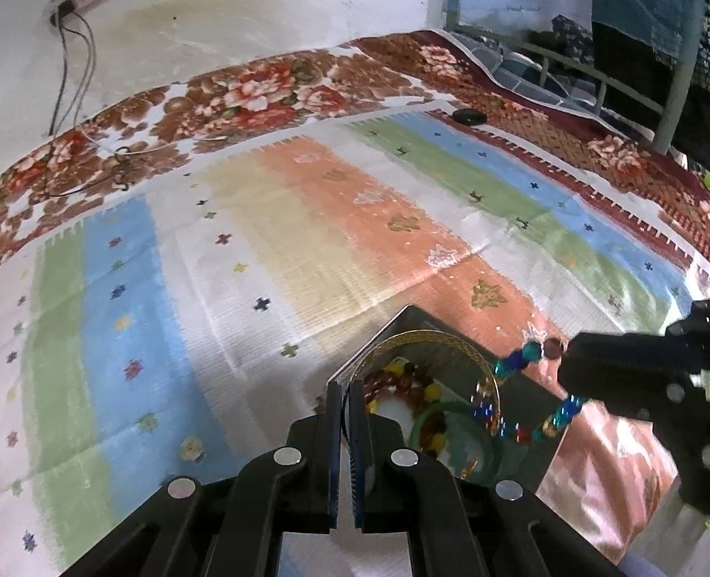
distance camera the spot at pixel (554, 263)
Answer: Approximately 356 mm.
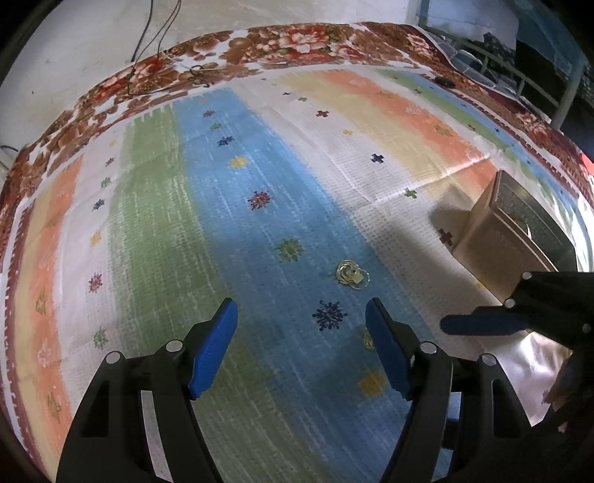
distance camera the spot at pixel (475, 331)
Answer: Approximately 104 mm.
